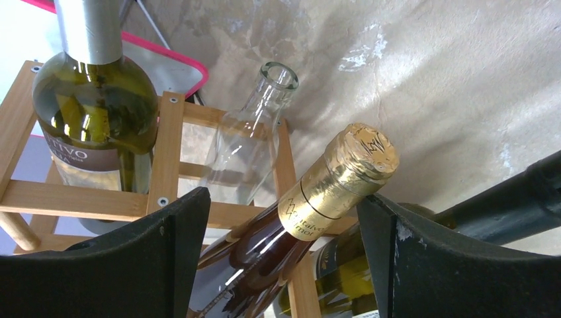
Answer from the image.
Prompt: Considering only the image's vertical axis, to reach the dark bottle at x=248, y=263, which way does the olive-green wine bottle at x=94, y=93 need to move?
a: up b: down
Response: b

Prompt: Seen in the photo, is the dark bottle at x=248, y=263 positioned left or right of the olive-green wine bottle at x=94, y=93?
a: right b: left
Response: a

